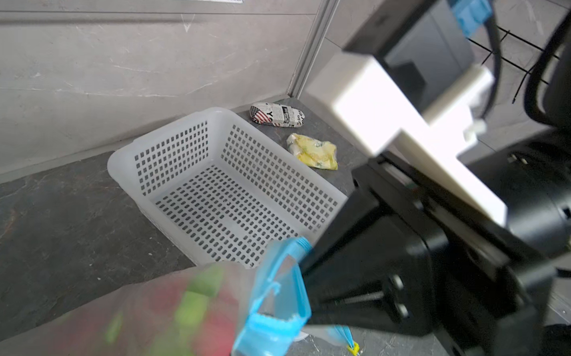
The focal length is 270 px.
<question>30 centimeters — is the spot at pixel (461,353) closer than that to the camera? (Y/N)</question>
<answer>Y</answer>
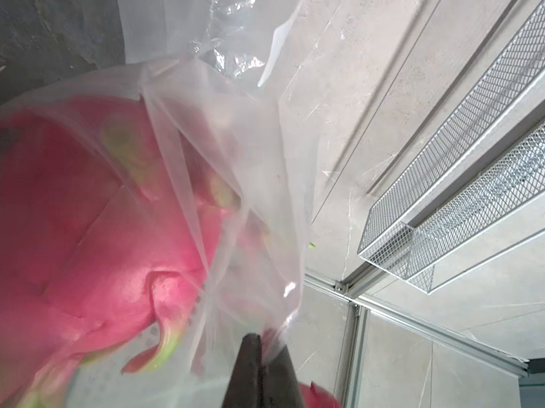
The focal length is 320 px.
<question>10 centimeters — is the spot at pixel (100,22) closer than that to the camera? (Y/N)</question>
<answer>N</answer>
